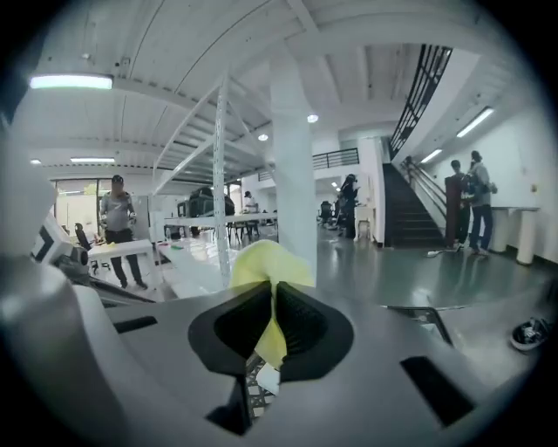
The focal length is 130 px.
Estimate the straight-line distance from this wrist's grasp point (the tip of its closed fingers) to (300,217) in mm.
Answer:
797

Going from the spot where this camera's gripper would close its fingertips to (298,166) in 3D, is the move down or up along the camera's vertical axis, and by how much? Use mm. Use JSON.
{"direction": "up", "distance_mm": 402}

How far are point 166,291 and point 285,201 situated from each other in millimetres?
2041

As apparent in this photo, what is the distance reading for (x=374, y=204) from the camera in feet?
7.961

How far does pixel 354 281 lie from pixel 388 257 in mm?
918

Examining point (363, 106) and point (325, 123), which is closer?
point (363, 106)

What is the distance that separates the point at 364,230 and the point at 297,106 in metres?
2.983

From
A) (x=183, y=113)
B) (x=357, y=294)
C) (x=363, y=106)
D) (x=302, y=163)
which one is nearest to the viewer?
(x=302, y=163)

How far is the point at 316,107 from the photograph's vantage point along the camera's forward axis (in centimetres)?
419.9

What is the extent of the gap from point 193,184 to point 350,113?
6.418m

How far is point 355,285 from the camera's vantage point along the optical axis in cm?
127.4

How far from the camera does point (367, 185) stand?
9.625ft

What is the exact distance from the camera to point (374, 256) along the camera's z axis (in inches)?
72.90

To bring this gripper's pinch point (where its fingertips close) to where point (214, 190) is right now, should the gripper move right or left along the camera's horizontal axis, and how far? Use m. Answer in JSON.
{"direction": "left", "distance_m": 0.277}

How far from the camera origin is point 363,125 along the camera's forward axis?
4348 mm

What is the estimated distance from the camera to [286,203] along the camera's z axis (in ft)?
2.913

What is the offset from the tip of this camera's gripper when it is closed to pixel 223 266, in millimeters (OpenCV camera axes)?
(-247, 182, 481)

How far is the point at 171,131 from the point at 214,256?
289.4cm

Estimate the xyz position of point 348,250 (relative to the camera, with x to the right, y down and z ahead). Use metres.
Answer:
(1.385, 0.621, 2.312)

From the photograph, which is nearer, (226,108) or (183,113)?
(226,108)

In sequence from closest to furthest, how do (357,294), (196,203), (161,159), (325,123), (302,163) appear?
(302,163), (196,203), (357,294), (161,159), (325,123)

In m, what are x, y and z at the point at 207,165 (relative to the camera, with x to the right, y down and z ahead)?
(-0.507, -0.389, 0.874)

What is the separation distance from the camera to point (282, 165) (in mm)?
873

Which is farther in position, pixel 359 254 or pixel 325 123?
pixel 325 123

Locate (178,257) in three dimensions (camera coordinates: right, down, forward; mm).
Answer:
(-1048, 419, 1185)

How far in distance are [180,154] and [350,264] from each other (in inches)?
109.58

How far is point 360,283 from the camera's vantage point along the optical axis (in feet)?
4.251
